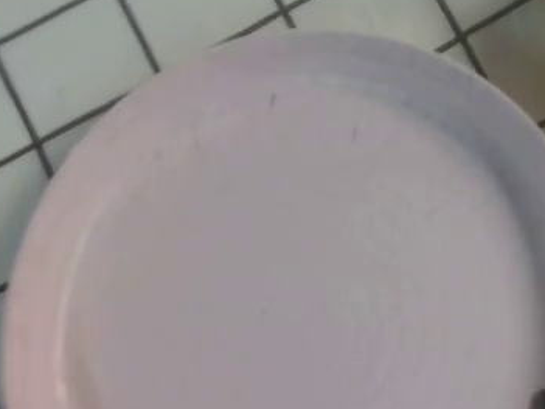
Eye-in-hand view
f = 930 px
pale pink plate pixel: (291, 316)
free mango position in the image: not in view
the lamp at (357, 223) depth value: not visible
the surface at (188, 215) range from camera: 32.7 centimeters
